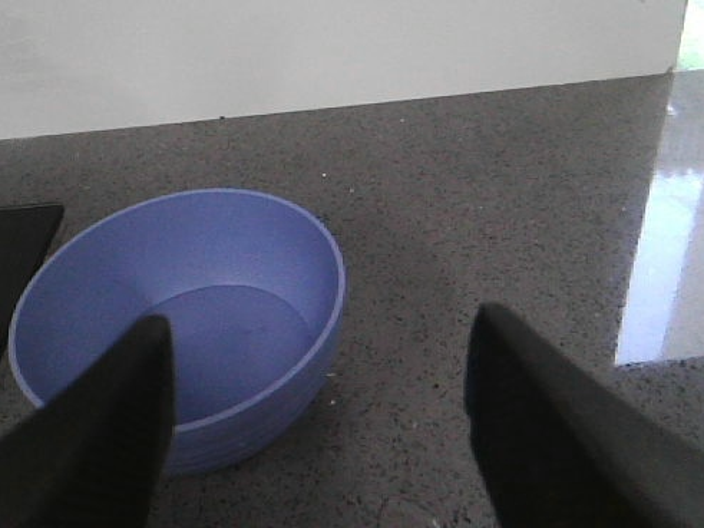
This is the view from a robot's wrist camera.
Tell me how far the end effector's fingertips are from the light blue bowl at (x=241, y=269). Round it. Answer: It's 11in.
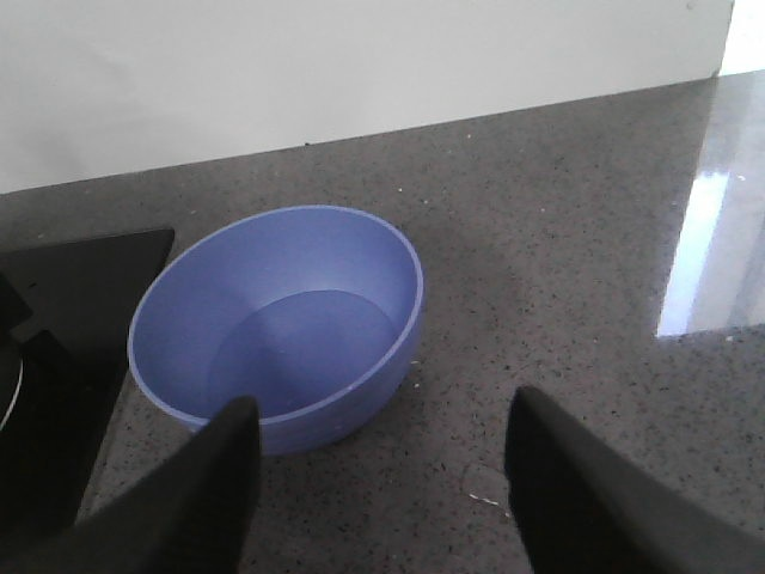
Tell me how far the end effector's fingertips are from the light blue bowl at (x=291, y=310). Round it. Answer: It's 10in.
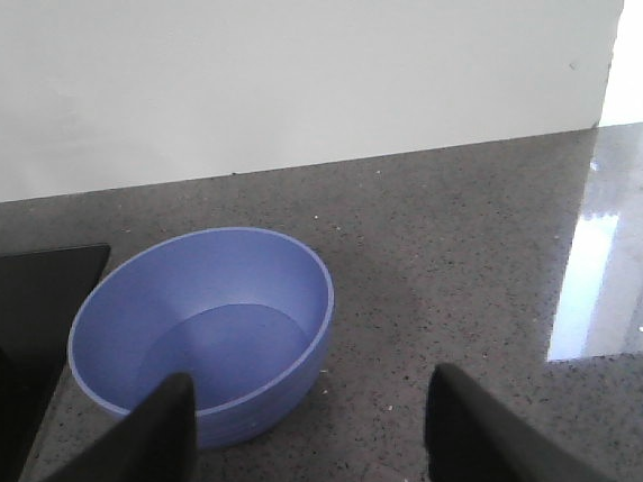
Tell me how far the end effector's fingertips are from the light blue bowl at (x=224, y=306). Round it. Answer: It's 11in.
